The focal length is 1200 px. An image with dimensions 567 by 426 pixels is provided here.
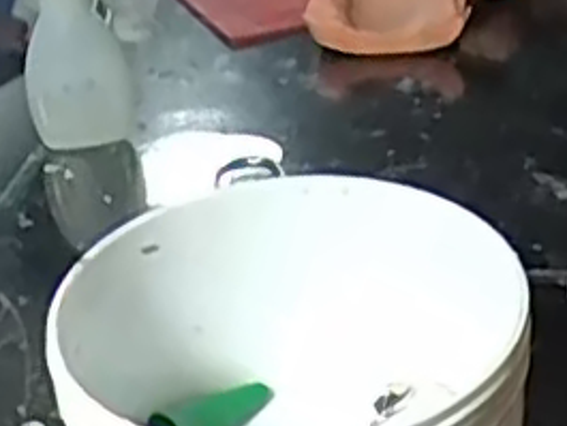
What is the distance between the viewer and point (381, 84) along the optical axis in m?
0.45

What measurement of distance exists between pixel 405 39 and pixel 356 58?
0.02m

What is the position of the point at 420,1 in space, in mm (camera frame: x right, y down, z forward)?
(54, -84, 474)

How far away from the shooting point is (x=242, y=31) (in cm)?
51.1

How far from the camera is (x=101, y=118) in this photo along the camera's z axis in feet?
1.39

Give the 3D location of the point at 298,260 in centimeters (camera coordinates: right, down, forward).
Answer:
(0.4, 1.1, 28.3)

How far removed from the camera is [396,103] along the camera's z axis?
1.424 ft

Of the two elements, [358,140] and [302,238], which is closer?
[302,238]

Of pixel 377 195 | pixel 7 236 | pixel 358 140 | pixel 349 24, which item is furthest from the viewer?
pixel 349 24

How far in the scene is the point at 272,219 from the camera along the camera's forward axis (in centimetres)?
27.9

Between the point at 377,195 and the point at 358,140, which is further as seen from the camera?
the point at 358,140

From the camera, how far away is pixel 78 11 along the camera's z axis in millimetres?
405

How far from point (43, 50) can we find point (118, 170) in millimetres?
49

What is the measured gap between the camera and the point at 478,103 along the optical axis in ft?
1.45

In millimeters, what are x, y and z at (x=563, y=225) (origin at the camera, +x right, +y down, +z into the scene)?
(85, 4, 361)

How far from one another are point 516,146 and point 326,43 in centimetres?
11.0

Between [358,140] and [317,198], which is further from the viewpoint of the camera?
[358,140]

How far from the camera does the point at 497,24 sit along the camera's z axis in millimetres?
511

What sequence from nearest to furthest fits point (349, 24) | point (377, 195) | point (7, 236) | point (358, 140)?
point (377, 195)
point (7, 236)
point (358, 140)
point (349, 24)

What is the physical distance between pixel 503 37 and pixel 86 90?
0.19 meters

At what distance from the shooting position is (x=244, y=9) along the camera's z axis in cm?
53.0
